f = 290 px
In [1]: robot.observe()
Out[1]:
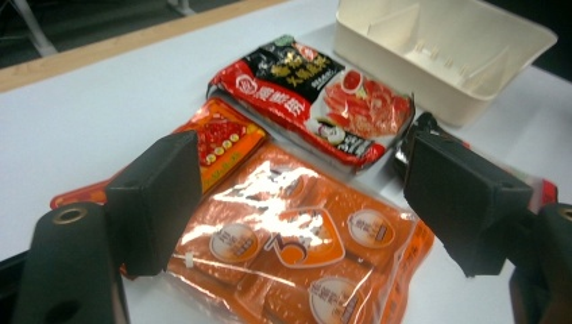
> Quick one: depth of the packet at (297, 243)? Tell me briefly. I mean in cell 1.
The packet at (297, 243) sits about 21.1 cm away.
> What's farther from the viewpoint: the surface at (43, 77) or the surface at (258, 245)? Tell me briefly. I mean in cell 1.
It's the surface at (43, 77).
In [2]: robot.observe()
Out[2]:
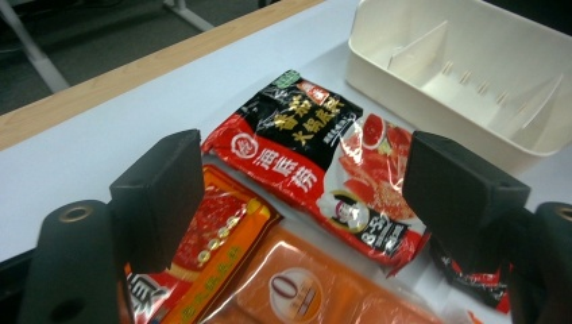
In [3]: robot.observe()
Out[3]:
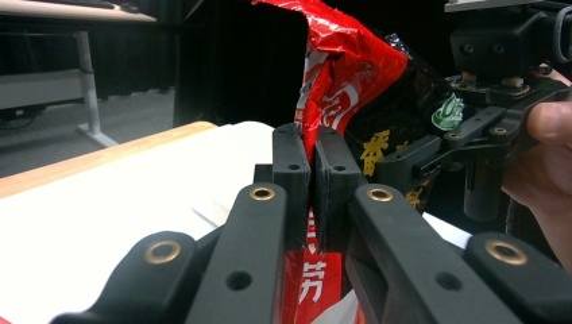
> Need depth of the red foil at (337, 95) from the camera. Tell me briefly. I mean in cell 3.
It's about 11.6 cm away.
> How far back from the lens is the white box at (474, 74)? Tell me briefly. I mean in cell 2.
36.3 cm.
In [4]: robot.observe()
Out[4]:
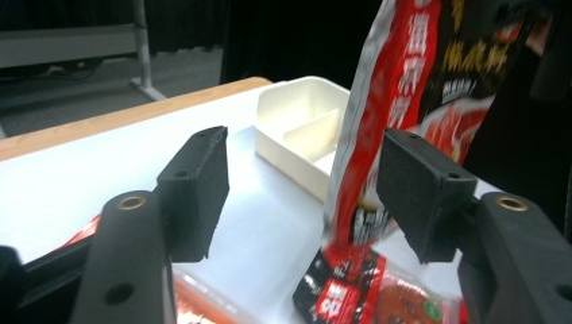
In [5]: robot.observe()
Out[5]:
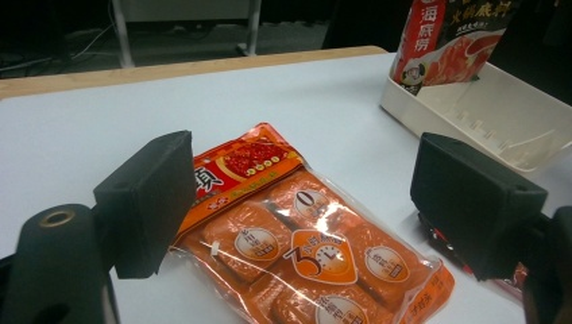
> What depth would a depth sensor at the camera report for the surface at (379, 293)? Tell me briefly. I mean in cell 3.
It's 6.8 cm away.
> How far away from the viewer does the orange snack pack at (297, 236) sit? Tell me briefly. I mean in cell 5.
Close to 23.9 cm.
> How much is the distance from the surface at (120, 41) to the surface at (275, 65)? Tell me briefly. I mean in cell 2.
I get 148.5 cm.
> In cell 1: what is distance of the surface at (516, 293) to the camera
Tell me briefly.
Close to 6.6 cm.
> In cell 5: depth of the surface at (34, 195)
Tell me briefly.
About 24.3 cm.
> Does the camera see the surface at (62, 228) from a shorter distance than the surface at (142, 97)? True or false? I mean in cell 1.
True.
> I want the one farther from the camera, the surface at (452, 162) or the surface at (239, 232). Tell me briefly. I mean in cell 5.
That's the surface at (239, 232).
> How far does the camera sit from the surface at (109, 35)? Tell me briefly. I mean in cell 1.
It's about 154.3 cm away.
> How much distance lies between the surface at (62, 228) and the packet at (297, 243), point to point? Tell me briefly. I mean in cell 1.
It comes to 16.7 cm.
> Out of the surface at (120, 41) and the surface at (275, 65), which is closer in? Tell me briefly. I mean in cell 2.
The closer one is the surface at (275, 65).
